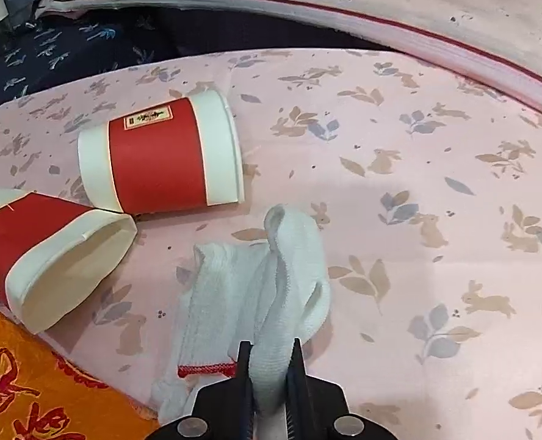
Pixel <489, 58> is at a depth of 26.2 cm.
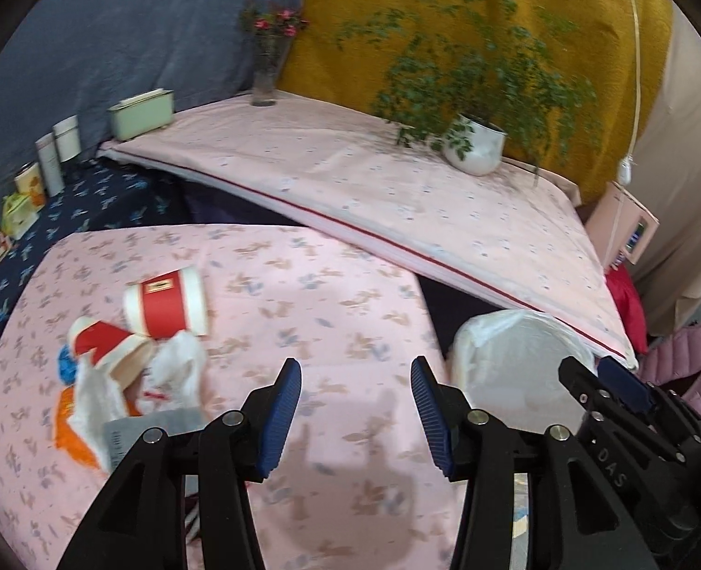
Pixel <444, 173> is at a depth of 60.7 cm.
